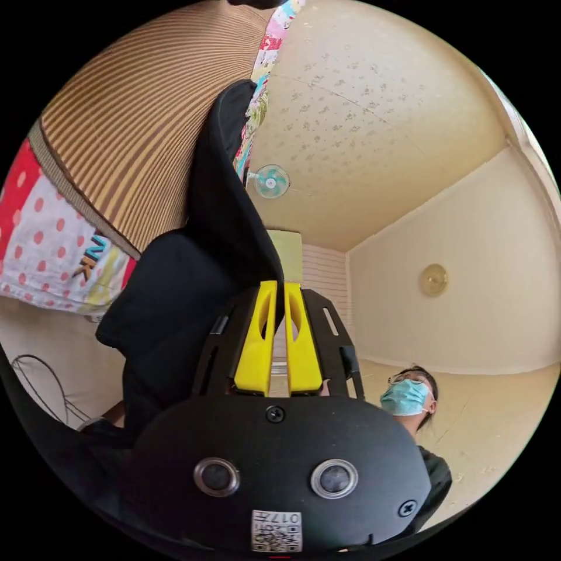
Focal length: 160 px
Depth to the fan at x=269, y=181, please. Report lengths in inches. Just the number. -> 63.8
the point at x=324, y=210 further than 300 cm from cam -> No
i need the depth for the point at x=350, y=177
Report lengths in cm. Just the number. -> 172.5
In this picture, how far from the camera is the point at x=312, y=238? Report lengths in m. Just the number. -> 3.325
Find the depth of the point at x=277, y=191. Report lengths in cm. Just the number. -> 172.0
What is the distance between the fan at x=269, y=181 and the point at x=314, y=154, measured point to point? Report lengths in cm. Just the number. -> 60.8
